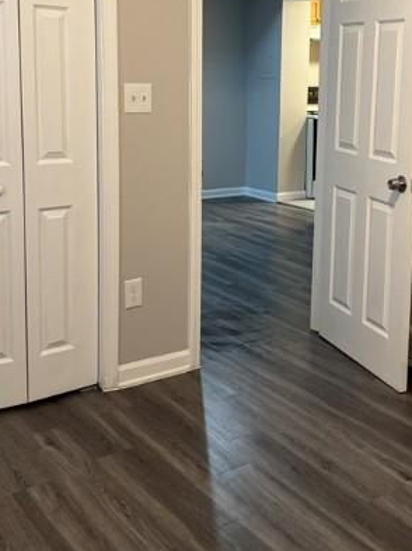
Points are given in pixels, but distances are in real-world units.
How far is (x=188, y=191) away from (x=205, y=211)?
403 centimetres

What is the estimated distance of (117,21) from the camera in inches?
112

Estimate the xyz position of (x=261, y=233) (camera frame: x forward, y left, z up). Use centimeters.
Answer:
(621, -47, 36)

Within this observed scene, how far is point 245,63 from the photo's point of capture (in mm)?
7904

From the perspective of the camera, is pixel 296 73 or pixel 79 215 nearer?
pixel 79 215

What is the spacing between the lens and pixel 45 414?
307 cm

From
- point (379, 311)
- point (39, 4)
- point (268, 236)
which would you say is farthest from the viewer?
point (268, 236)

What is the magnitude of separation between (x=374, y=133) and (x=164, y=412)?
4.83ft

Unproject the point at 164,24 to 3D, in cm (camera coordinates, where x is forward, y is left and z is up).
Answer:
(297, 18, 104)

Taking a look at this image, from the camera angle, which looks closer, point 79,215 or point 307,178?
point 79,215

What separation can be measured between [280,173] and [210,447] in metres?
5.27

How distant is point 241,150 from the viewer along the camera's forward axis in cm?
812

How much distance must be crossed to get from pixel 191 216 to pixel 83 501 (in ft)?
4.18

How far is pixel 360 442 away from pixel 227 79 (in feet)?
19.0

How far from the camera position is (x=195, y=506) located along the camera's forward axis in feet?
7.96

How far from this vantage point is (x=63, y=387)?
3200mm

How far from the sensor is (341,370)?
11.1 ft

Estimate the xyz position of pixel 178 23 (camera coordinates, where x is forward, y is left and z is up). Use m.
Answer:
(3.00, 0.12, 1.06)

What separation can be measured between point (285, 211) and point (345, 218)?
385 centimetres

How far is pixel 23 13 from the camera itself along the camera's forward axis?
2719 mm

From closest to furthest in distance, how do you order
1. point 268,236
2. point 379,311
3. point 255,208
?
point 379,311, point 268,236, point 255,208

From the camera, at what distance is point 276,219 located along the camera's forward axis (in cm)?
682
